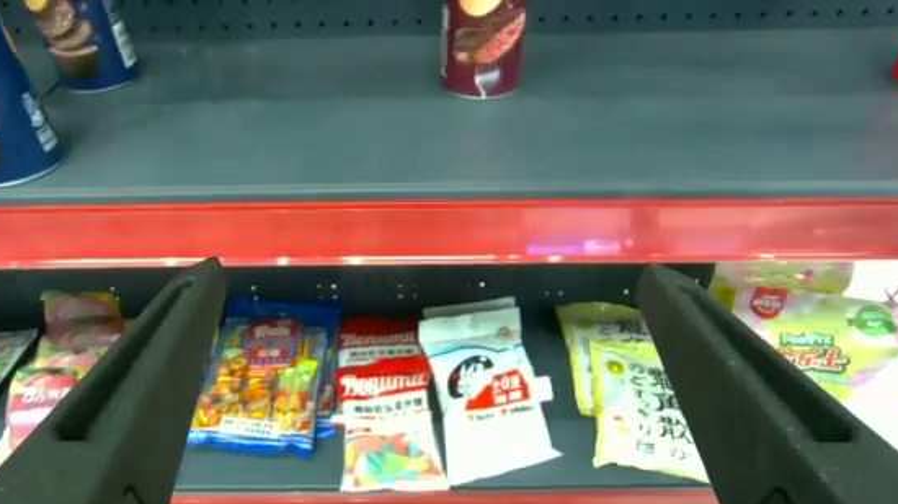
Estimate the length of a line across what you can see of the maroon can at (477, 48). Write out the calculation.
Physical span ≈ 6.0 cm
Opposite edges: (445, 48), (522, 50)
Apparent span = √((522 − 445)² + (50 − 48)²) = 77 px
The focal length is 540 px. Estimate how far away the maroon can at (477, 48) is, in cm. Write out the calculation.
Depth = focal length × physical span / apparent span = 540 × 6.0 / 77 = 42.1 cm
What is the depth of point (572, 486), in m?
0.63
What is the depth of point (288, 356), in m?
0.73
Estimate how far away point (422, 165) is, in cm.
35.9
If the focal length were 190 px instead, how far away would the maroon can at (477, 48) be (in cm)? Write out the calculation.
Depth = focal length × physical span / apparent span = 190 × 6.0 / 77 = 14.8 cm
